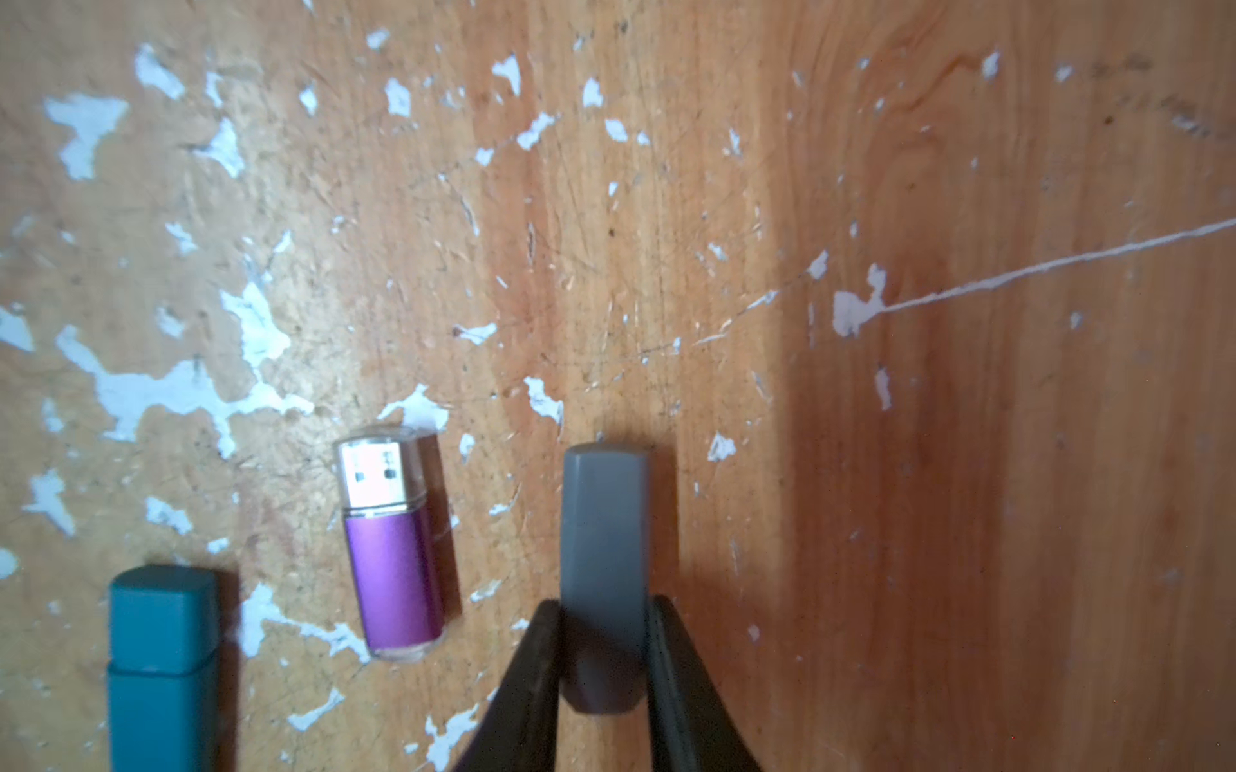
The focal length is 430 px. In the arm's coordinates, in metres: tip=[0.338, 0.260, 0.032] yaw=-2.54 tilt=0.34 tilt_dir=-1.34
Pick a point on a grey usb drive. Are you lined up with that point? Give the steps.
Grey usb drive: at (606, 534)
Where the gripper would land: (609, 625)
Error right in the picture ≈ -0.001 m
Error up in the picture ≈ 0.020 m
Picture right, in the arm's axes = (cos(yaw), sin(yaw)) = (cos(-2.54), sin(-2.54)) = (-0.824, -0.566)
Picture up, in the arm's axes = (-sin(yaw), cos(yaw)) = (0.566, -0.824)
Move = error right × picture right + error up × picture up = -0.001 × (-0.824, -0.566) + 0.020 × (0.566, -0.824) = (0.012, -0.016) m
Target = tip + move = (0.338, 0.260) + (0.012, -0.016) = (0.350, 0.244) m
Length of the move = √(0.012² + (-0.016)²) = 0.02000 m
Lined up (within 0.02 m)? 0.02000 ≥ 0.02, so no
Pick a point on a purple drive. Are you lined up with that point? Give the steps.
Purple drive: at (394, 575)
Where the gripper would land: (609, 625)
Error right in the picture ≈ -0.049 m
Error up in the picture ≈ 0.007 m
Picture right, in the arm's axes = (cos(yaw), sin(yaw)) = (cos(-2.54), sin(-2.54)) = (-0.824, -0.566)
Picture up, in the arm's axes = (-sin(yaw), cos(yaw)) = (0.566, -0.824)
Move = error right × picture right + error up × picture up = -0.049 × (-0.824, -0.566) + 0.007 × (0.566, -0.824) = (0.044, 0.022) m
Target = tip + move = (0.338, 0.260) + (0.044, 0.022) = (0.382, 0.282) m
Length of the move = √(0.044² + 0.022²) = 0.049 m
Lined up (within 0.02 m)? 0.049 ≥ 0.02, so no
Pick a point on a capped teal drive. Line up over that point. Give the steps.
Capped teal drive: at (165, 661)
Where the gripper would land: (609, 625)
Error right in the picture ≈ -0.099 m
Error up in the picture ≈ -0.010 m
Picture right, in the arm's axes = (cos(yaw), sin(yaw)) = (cos(-2.54), sin(-2.54)) = (-0.824, -0.566)
Picture up, in the arm's axes = (-sin(yaw), cos(yaw)) = (0.566, -0.824)
Move = error right × picture right + error up × picture up = -0.099 × (-0.824, -0.566) + (-0.010) × (0.566, -0.824) = (0.076, 0.064) m
Target = tip + move = (0.338, 0.260) + (0.076, 0.064) = (0.414, 0.324) m
Length of the move = √(0.076² + 0.064²) = 0.099 m
Lined up already (within 0.02 m)? 0.099 ≥ 0.02, so no
